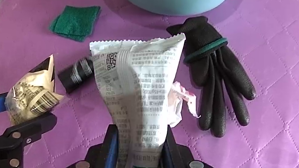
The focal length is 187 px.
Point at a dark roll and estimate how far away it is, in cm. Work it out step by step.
Position in the image: (76, 75)
Opposite edges: (72, 64), (83, 83)
Apparent span = √((83 - 72)² + (83 - 64)²) = 22 px
Real span ≈ 2.9 cm
Distance = focal length × real span / apparent span = 187 × 2.9 / 22 = 24.6 cm
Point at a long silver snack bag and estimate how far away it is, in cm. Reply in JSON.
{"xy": [139, 90], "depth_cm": 10.8}
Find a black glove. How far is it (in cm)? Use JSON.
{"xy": [215, 71], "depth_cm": 20.4}
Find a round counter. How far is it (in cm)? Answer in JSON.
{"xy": [295, 69], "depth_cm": 21.3}
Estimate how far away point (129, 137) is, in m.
0.111
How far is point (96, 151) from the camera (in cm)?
9.4
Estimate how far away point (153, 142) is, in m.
0.099
